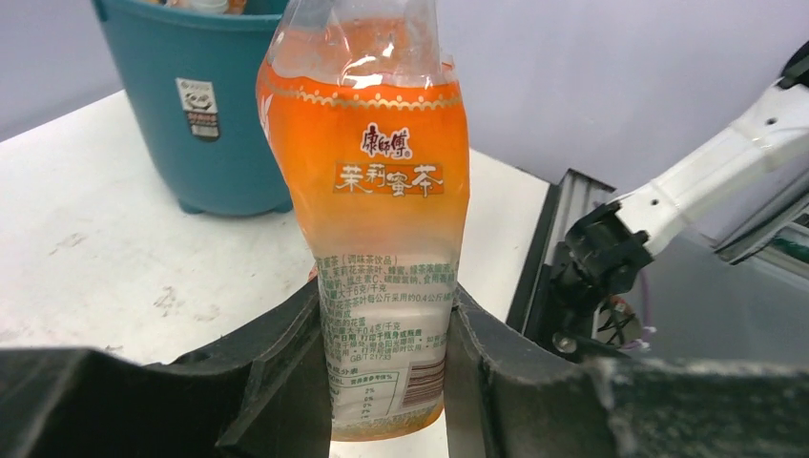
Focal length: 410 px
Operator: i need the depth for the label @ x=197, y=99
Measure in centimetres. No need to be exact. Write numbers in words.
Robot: Thirty-eight centimetres.
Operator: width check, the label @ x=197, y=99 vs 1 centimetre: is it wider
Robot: Yes.
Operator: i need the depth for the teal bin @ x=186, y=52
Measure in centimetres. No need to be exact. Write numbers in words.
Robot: Thirty-four centimetres.
